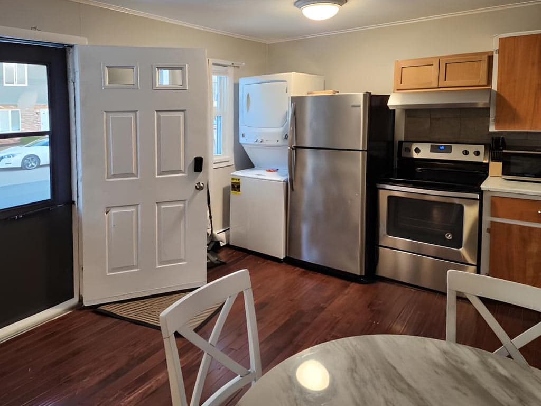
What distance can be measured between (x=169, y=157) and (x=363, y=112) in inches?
61.9

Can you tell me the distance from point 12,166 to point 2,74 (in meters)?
0.55

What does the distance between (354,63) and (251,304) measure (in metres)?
3.44

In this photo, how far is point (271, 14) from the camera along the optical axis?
12.1 feet

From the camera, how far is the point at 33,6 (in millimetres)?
2896

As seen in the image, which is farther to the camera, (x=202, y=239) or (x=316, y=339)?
(x=202, y=239)

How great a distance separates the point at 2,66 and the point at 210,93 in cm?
204

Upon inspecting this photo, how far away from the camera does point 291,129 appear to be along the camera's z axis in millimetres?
3975

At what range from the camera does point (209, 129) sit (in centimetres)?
438

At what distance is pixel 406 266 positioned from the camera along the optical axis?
3664 millimetres

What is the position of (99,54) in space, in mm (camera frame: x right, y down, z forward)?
(-1171, -1013, 3010)

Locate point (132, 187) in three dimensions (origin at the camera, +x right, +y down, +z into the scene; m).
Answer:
(-1.01, -0.11, 3.23)

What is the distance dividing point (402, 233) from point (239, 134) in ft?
6.72

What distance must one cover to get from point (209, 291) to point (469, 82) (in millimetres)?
2890

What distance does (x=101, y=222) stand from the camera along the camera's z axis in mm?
3160

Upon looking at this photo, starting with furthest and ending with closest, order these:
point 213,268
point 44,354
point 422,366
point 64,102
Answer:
point 213,268
point 64,102
point 44,354
point 422,366

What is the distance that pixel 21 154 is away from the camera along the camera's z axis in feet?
9.16

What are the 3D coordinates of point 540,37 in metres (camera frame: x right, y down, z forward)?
(1.89, -1.16, 3.09)

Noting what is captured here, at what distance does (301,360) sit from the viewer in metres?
1.27

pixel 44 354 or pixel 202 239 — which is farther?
pixel 202 239

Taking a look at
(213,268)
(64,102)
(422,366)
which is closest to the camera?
(422,366)

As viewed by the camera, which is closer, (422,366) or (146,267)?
(422,366)

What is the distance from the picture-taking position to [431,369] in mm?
1225
